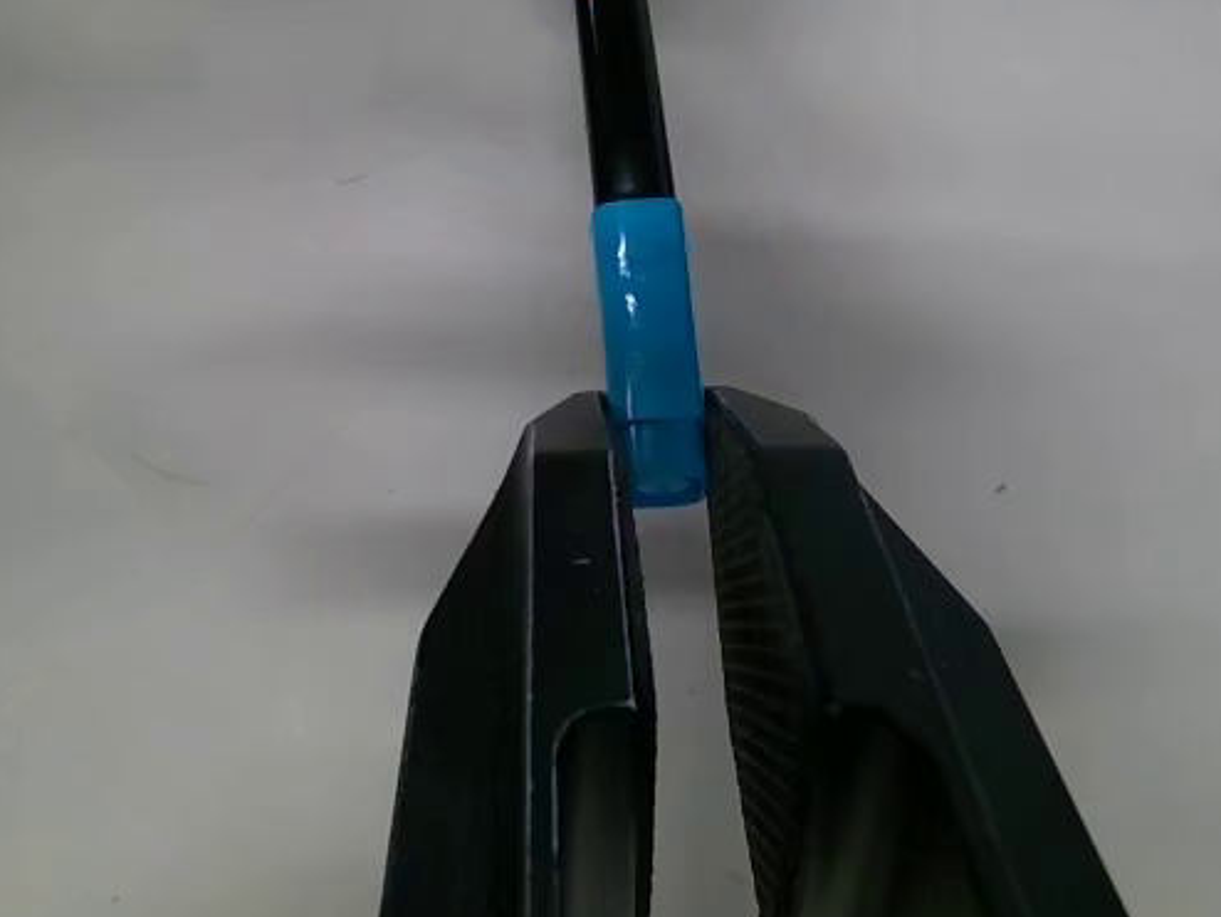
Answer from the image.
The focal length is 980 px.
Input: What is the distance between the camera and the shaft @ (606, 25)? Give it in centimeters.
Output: I'd estimate 11.0 cm.
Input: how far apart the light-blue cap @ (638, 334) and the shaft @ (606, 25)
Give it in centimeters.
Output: Best guess: 3.7 cm.
